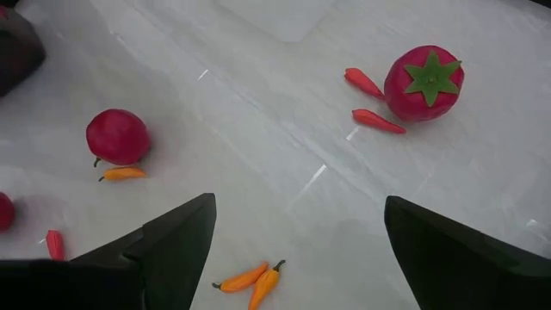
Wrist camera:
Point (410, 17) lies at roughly 0.323 m from the camera.
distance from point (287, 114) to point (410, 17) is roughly 0.182 m
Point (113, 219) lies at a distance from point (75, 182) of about 0.087 m.
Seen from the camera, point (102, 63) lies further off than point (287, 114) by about 0.095 m.
